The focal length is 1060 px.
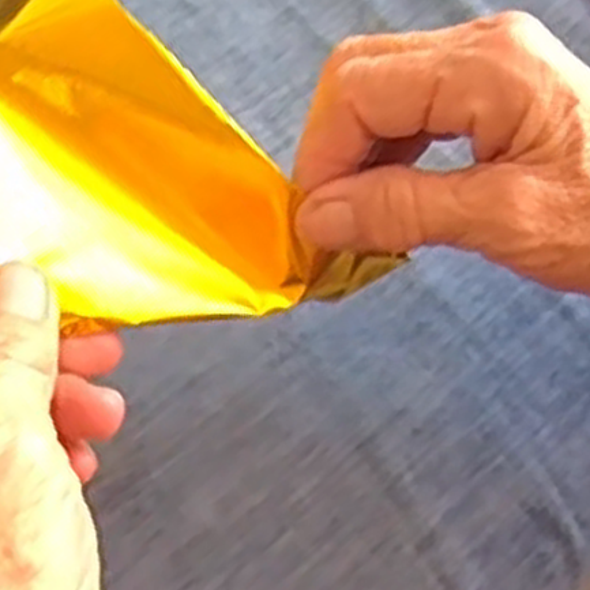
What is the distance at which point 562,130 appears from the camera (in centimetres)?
25.5

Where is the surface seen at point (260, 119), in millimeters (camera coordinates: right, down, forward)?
(-13, -67, 399)

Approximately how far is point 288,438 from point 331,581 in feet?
0.15

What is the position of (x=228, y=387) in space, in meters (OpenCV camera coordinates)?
(-0.021, 0.030, 0.354)

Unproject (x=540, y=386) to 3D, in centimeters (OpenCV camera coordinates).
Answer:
(8.2, 3.0, 35.1)

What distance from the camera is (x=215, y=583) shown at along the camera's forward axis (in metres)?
0.33

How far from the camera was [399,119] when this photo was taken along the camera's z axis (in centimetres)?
26.8

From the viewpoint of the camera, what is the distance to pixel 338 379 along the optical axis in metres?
0.35

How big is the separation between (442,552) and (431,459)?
0.03 m

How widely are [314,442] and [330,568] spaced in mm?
38

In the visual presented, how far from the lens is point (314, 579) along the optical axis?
32.9cm

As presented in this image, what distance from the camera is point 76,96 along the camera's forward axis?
0.955 ft

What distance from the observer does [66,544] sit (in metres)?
0.23

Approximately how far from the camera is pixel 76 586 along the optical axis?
0.23 meters

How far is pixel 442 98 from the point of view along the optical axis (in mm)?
260

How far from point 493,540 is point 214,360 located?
0.11 metres
